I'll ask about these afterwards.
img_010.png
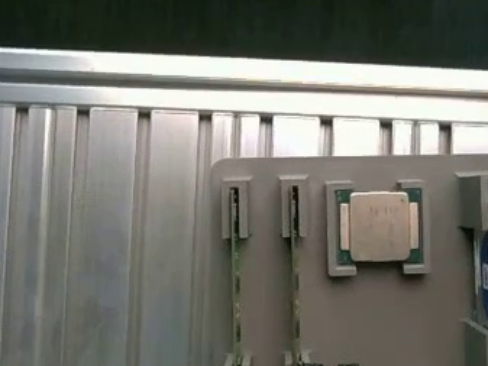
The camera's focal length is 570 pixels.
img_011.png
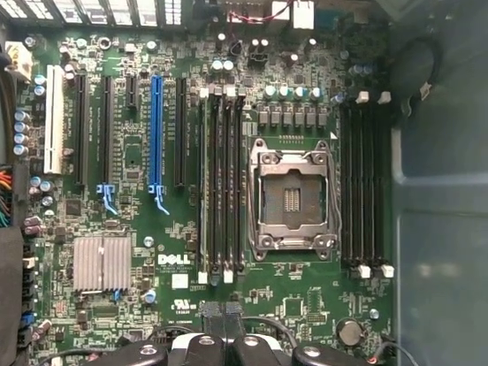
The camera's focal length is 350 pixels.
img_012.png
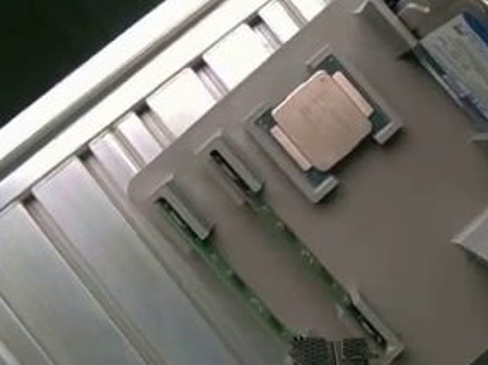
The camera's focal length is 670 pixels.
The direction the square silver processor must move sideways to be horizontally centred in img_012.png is left.
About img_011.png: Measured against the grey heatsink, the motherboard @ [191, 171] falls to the right in the image.
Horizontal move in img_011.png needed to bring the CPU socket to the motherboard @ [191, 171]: left.
